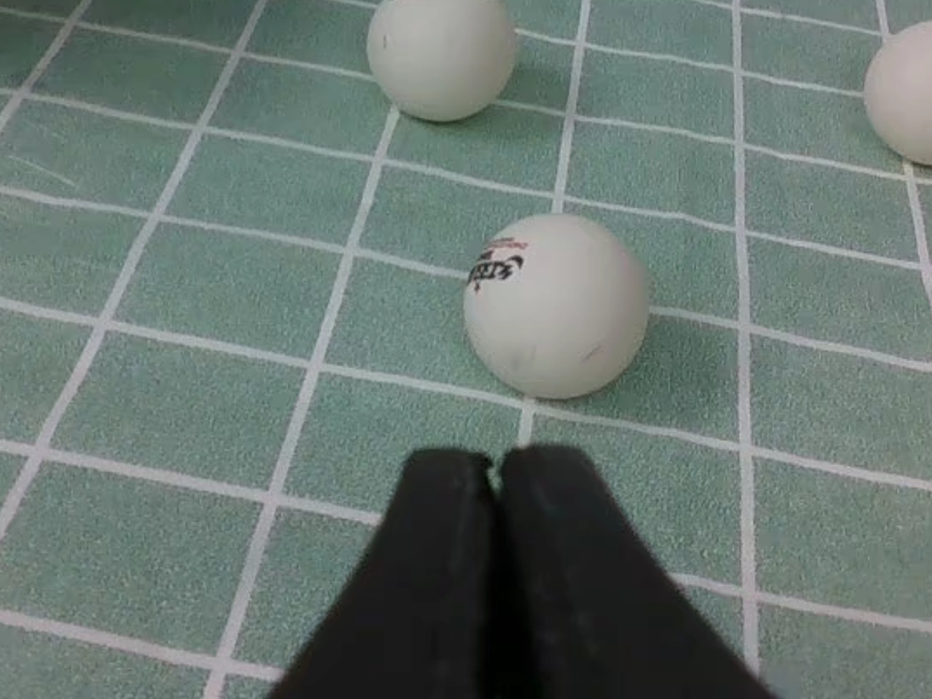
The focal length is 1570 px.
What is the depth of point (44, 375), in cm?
33.9
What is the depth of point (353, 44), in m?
0.463
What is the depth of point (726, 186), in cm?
42.8
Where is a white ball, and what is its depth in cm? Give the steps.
Position in the image: (561, 280)
Opposite edges: (490, 241), (622, 372)
Size in pixels = √((622 − 490)² + (372 − 241)²) = 186 px
Physical size ≈ 4.0 cm
Depth = focal length × physical size ÷ size in pixels = 1570 × 4.0 ÷ 186 = 33.8 cm
